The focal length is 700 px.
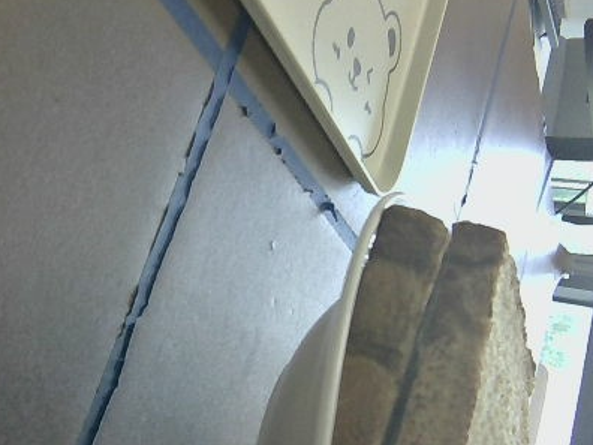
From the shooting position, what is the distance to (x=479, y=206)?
28.20 inches

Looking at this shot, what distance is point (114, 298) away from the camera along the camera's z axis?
230 millimetres

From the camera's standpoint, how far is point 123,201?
230mm

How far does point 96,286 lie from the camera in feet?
0.726

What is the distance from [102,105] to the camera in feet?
0.708

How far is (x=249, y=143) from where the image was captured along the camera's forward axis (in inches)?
11.73

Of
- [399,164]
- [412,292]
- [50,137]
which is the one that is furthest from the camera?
[399,164]

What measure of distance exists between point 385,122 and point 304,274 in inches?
4.91

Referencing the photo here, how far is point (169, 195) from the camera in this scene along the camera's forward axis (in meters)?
0.252

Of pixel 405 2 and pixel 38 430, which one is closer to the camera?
pixel 38 430

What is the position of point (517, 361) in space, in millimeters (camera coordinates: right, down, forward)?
(59, 37, 188)

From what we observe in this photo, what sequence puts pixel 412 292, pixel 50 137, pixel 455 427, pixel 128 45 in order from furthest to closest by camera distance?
pixel 128 45 → pixel 50 137 → pixel 412 292 → pixel 455 427

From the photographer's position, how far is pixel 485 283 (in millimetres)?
176

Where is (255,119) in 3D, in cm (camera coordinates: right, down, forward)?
(-1.8, -4.4, 30.1)

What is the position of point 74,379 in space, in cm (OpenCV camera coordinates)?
(-7.1, 5.0, 21.6)

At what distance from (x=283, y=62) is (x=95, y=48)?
0.105 m

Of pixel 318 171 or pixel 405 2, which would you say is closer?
pixel 318 171

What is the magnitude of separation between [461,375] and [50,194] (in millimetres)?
124

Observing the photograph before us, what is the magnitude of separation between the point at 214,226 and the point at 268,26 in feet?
0.268

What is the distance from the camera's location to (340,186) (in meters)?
0.394

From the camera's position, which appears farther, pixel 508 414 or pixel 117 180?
pixel 117 180

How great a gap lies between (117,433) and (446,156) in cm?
40.7

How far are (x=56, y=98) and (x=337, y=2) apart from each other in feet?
0.643
